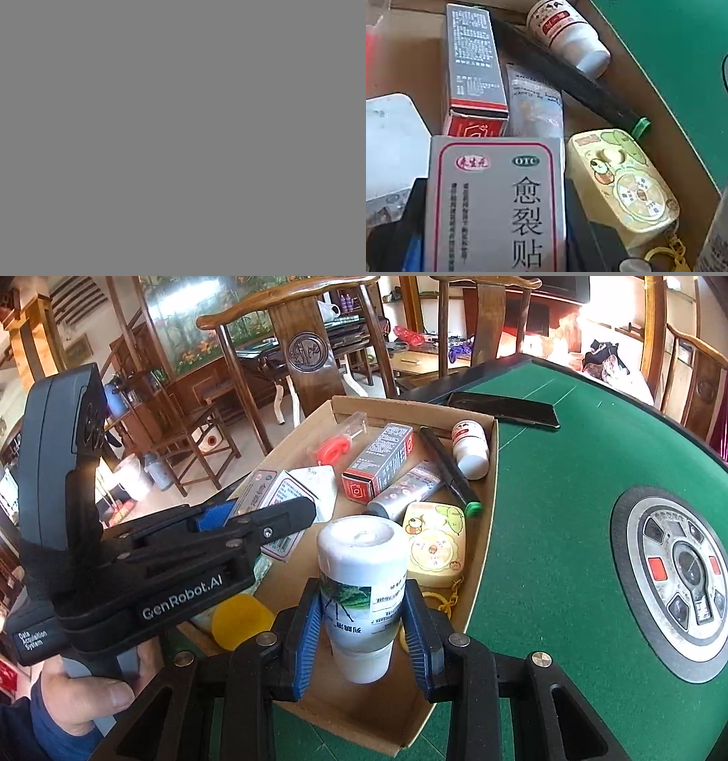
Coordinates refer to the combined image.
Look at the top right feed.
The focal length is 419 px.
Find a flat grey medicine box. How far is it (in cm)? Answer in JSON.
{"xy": [496, 225], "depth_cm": 9.5}
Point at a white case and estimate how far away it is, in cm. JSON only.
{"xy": [373, 150], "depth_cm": 16.5}
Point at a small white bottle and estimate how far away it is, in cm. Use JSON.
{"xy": [568, 35], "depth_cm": 26.5}
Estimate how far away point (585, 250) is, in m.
0.086
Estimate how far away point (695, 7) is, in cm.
45.4
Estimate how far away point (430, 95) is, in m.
0.230
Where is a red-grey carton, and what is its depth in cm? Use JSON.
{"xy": [474, 69], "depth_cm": 21.2}
